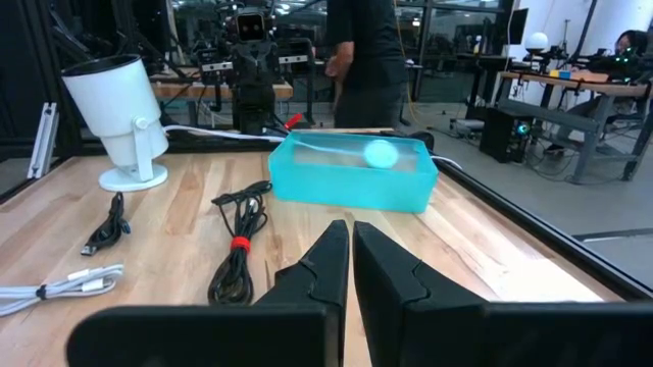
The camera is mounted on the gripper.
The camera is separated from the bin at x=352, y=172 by 47.0 cm.
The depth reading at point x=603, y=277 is 35.9 cm.
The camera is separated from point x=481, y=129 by 372.3 cm.
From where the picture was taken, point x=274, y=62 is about 54.2 cm away.
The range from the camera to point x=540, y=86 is 351.5 cm.
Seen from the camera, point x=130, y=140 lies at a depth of 49.7 cm.
